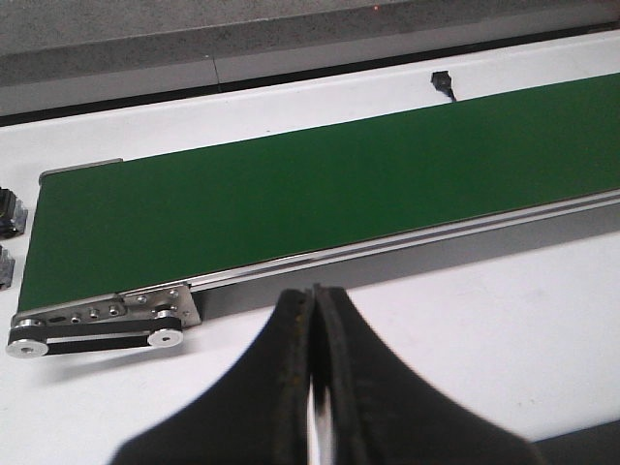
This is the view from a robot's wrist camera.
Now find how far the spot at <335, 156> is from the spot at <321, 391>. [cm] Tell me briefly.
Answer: 36.7 centimeters
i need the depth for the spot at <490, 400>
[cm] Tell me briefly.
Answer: The spot at <490, 400> sits about 37.5 centimeters away.
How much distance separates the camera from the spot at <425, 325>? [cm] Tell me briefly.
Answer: Maybe 41.8 centimeters.
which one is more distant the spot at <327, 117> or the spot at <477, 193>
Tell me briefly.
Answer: It would be the spot at <327, 117>.
